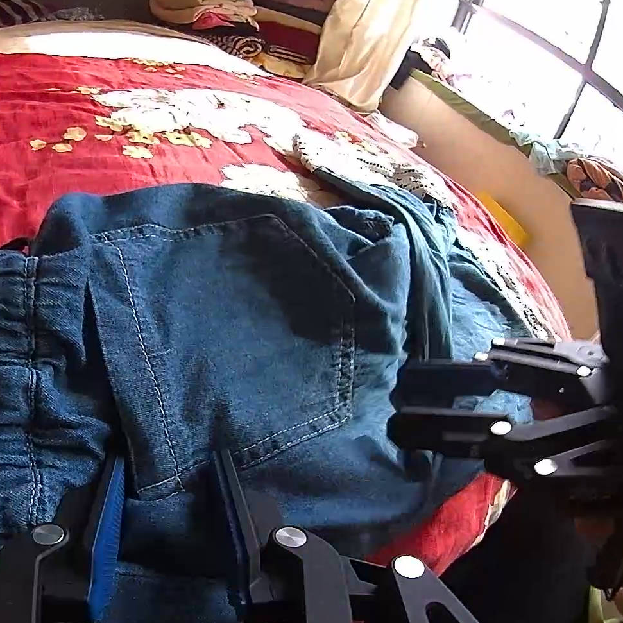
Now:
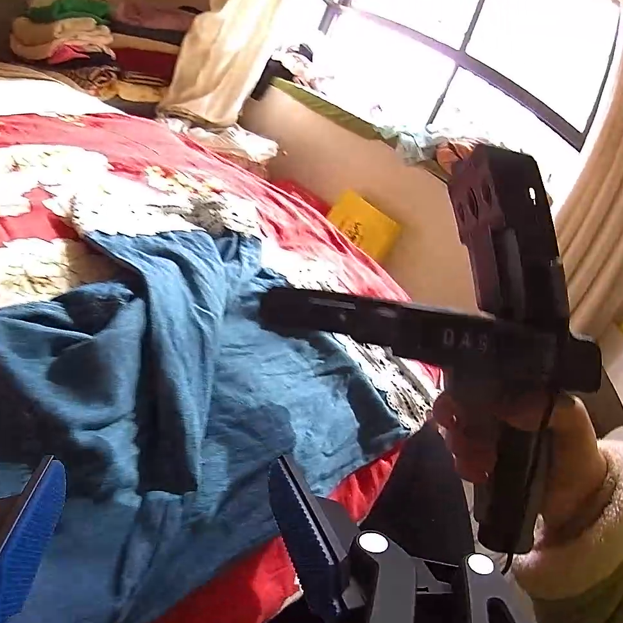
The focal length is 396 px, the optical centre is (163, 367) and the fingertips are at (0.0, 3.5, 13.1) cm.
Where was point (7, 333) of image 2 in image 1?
[320, 221]
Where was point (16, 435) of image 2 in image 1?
[328, 317]
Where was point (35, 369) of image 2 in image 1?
[343, 259]
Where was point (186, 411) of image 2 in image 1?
[444, 330]
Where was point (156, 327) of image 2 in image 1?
[418, 251]
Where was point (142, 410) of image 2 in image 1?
[410, 321]
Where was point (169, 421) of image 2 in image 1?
[431, 335]
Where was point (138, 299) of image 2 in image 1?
[400, 224]
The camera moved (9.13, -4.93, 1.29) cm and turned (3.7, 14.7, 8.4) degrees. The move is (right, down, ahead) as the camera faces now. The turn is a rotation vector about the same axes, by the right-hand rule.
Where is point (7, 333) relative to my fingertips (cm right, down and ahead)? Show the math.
Match in image 1: (320, 221)
Lens distortion: too large to triangulate
Depth by eye ≈ 17.4 cm
Right of the camera ≈ -7.3 cm
Down from the camera ≈ -1.6 cm
Offset = (right, down, depth) − fingertips = (-7.3, -1.6, 17.4) − (0.0, 3.5, 13.1) = (-7.3, -5.1, 4.3) cm
Is that point where the fingertips would close? no
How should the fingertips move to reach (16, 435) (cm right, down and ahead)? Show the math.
Match in image 1: (328, 317)
Lens distortion: too large to triangulate
Depth by eye ≈ 16.3 cm
Right of the camera ≈ -6.5 cm
Down from the camera ≈ 3.0 cm
Offset = (right, down, depth) − fingertips = (-6.5, 3.0, 16.3) − (0.0, 3.5, 13.1) = (-6.5, -0.5, 3.2) cm
Is that point where the fingertips would close? no
